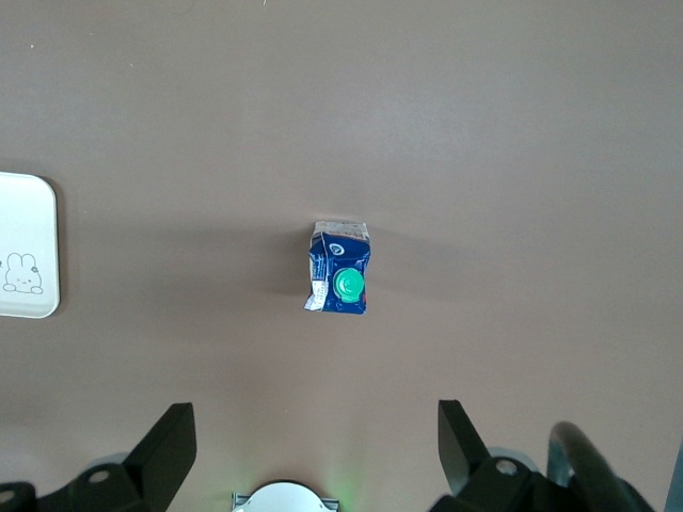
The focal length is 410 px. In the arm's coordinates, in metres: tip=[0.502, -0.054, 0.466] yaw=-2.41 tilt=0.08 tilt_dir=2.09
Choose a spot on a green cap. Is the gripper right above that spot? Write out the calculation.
Green cap: pixel (349, 283)
Where the gripper would land: (335, 263)
Gap right in the picture ≈ 0.014 m
Gap up in the picture ≈ -0.019 m
Picture right, in the arm's axes = (cos(yaw), sin(yaw)) = (cos(-2.41), sin(-2.41)) = (-0.744, -0.668)
Picture up, in the arm's axes = (-sin(yaw), cos(yaw)) = (0.668, -0.744)
Move = gap right · picture right + gap up · picture up = 0.014 · (-0.744, -0.668) + (-0.019) · (0.668, -0.744) = (-0.023, 0.005) m
Goal = tip + move = (0.502, -0.054) + (-0.023, 0.005) = (0.479, -0.049) m
Distance to move = √((-0.023)² + 0.005²) = 0.024 m
Lined up (within 0.02 m)? 0.024 ≥ 0.02, so no
